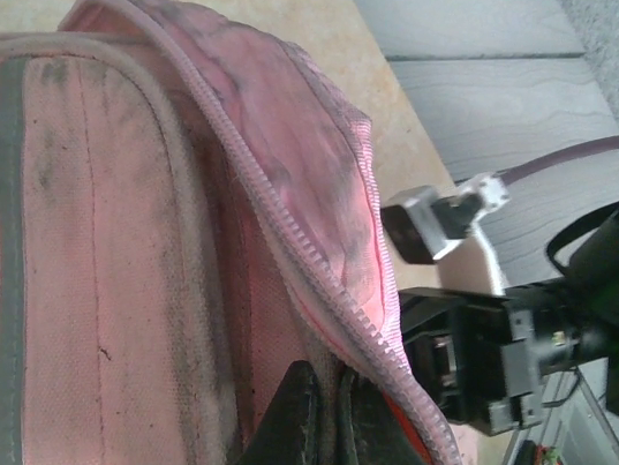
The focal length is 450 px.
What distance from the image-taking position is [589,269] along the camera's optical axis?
213 mm

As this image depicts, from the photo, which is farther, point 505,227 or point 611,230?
point 505,227

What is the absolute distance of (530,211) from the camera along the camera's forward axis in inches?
26.13

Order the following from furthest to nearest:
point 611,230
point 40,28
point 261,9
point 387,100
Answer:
1. point 387,100
2. point 261,9
3. point 40,28
4. point 611,230

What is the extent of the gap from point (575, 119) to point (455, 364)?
0.53m

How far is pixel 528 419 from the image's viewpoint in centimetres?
18.7

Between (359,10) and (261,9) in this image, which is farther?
(359,10)

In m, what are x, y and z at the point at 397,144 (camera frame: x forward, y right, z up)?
(0.595, 0.116, 0.116)

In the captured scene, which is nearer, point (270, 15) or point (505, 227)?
point (270, 15)

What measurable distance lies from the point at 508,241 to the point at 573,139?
0.567 feet

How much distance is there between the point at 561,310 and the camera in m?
0.22

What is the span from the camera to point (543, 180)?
2.096ft

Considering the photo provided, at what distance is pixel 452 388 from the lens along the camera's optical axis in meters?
0.20

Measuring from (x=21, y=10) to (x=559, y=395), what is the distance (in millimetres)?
785

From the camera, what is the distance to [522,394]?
18.5 centimetres

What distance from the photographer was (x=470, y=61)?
24.46 inches

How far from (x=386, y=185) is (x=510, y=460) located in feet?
1.25

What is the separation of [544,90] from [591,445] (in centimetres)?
54.4

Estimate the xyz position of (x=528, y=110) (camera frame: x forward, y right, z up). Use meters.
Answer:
(0.610, 0.300, 0.167)

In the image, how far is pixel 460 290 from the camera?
0.22 metres

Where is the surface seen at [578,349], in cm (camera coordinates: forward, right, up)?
(21.8, 13.2, -5.7)

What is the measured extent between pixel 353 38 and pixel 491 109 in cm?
21.9

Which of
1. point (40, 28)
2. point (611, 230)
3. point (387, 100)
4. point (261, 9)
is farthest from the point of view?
point (387, 100)
